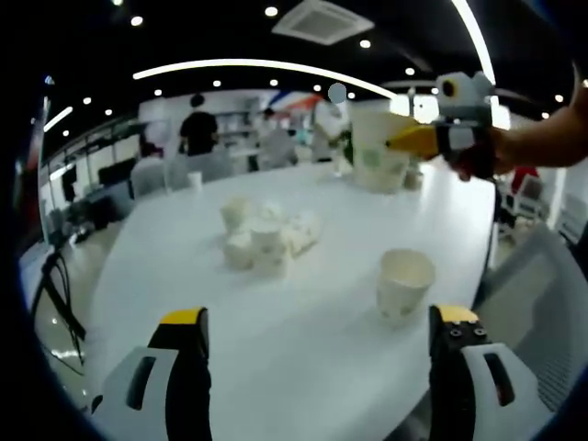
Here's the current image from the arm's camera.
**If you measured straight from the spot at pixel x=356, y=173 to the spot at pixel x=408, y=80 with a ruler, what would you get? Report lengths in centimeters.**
About 557.0 centimeters apart.

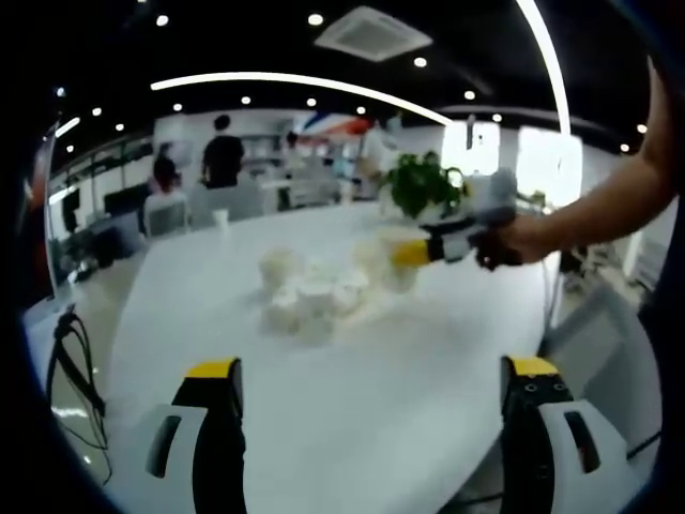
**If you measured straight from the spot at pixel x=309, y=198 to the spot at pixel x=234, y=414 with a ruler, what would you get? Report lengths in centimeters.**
About 282.7 centimeters apart.

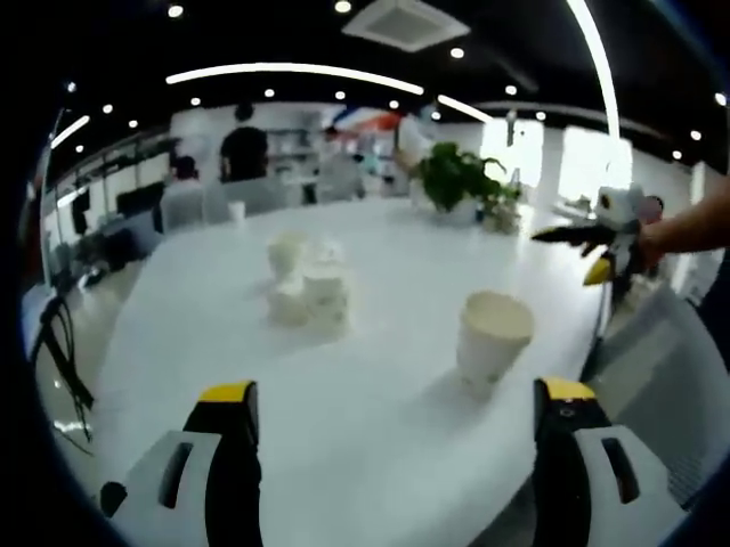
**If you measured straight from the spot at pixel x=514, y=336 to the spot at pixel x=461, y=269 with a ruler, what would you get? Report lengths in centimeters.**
About 34.8 centimeters apart.

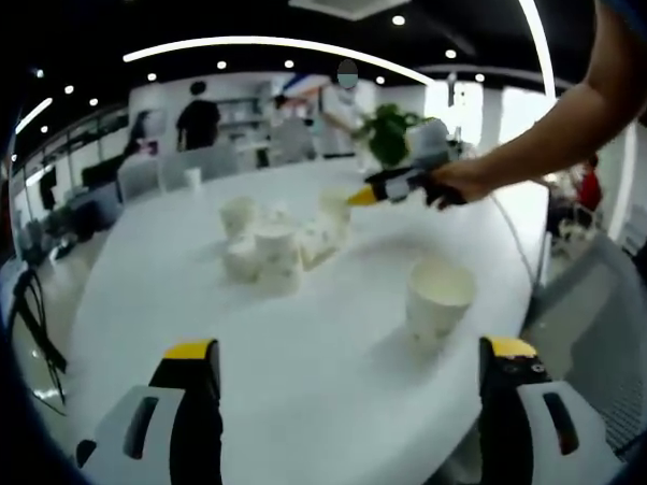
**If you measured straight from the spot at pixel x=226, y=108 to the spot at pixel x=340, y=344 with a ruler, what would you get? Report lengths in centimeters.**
About 528.4 centimeters apart.

